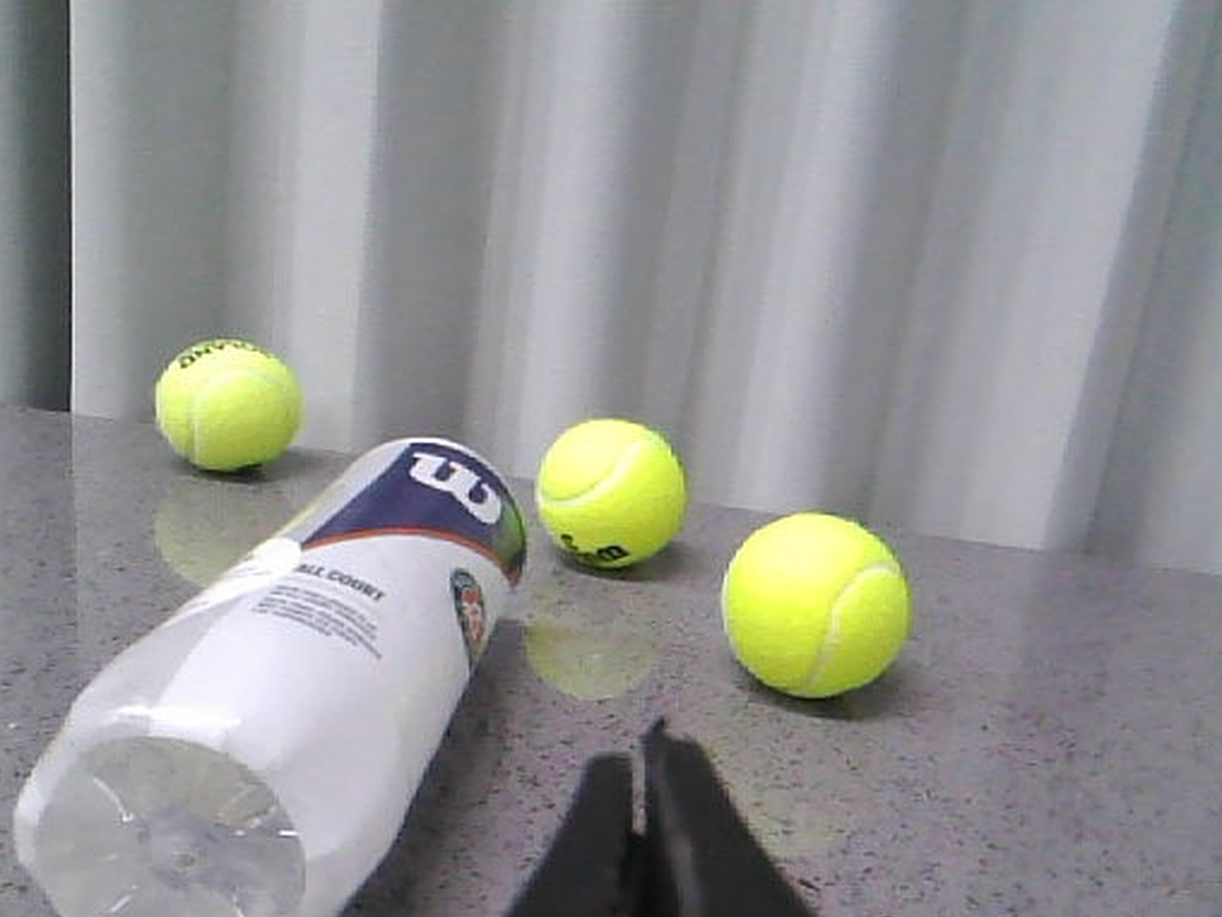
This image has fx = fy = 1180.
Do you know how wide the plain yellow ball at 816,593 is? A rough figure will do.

0.07 m or so.

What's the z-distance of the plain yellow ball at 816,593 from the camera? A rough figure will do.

I'd estimate 0.40 m.

